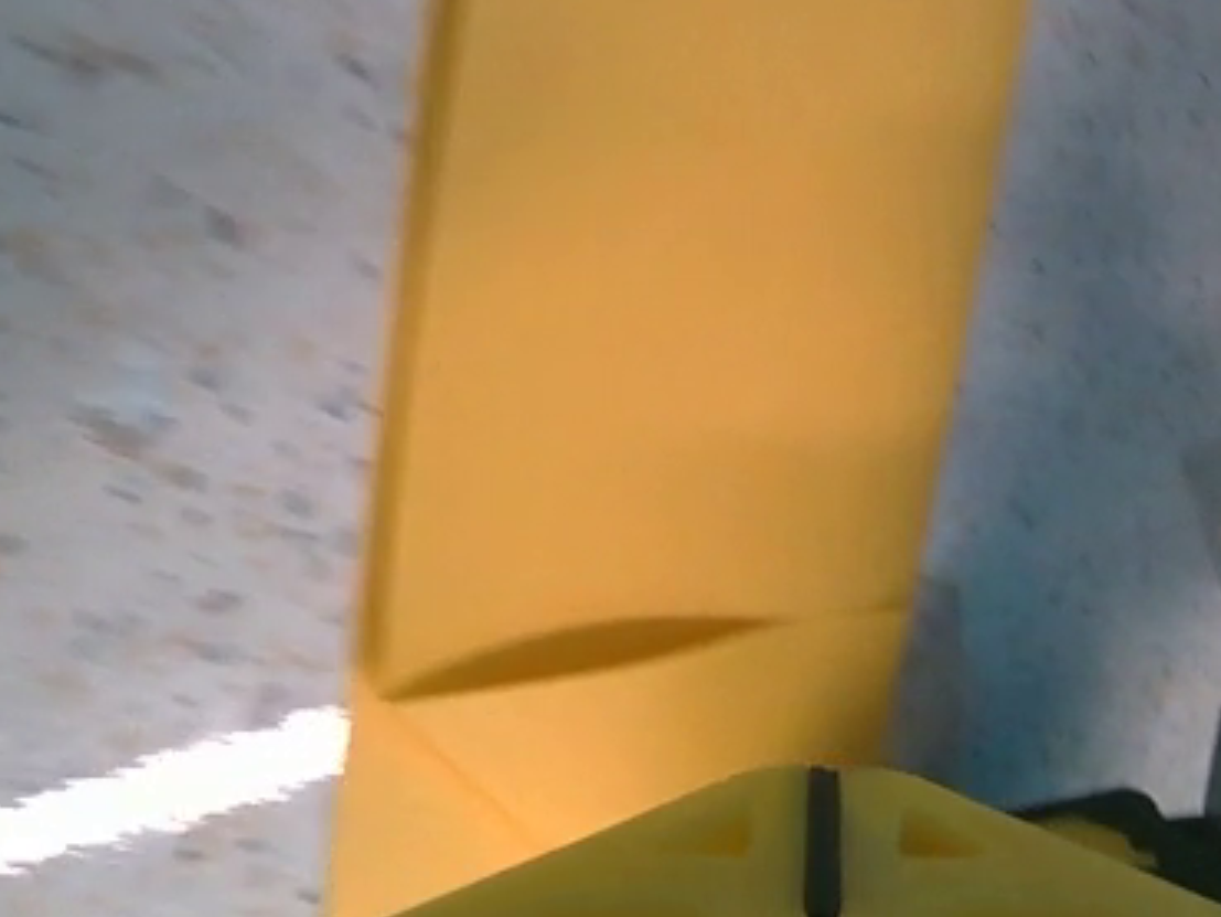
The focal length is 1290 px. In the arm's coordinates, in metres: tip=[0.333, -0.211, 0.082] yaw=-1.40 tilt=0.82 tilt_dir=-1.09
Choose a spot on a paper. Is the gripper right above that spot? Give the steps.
Paper: pixel (693, 230)
Spot straight below the gripper: (363, 556)
Error right in the picture ≈ 0.045 m
Error up in the picture ≈ 0.033 m
Picture right, in the arm's axes = (cos(yaw), sin(yaw)) = (cos(-1.40), sin(-1.40)) = (0.170, -0.985)
Picture up, in the arm's axes = (-sin(yaw), cos(yaw)) = (0.985, 0.170)
Move = error right × picture right + error up × picture up = 0.045 × (0.170, -0.985) + 0.033 × (0.985, 0.170) = (0.040, -0.039) m
Target = tip + move = (0.333, -0.211) + (0.040, -0.039) = (0.373, -0.250) m
Length of the move = √(0.040² + (-0.039)²) = 0.056 m
Lined up (within 0.02 m)? 0.056 ≥ 0.02, so no
